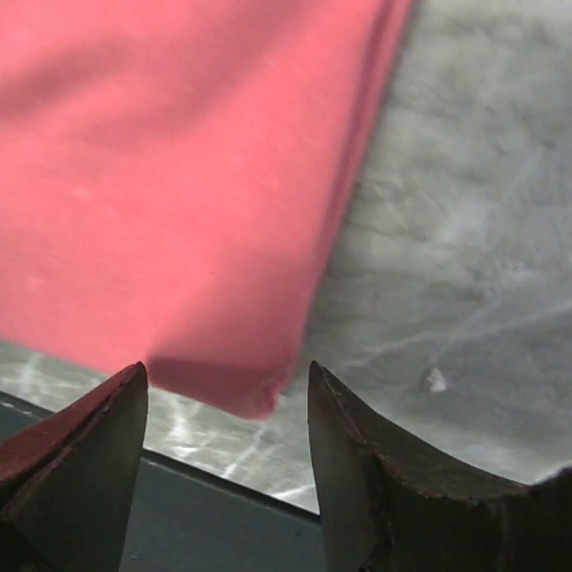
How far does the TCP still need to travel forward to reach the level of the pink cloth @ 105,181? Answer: 41 millimetres
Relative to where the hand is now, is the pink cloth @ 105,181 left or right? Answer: left
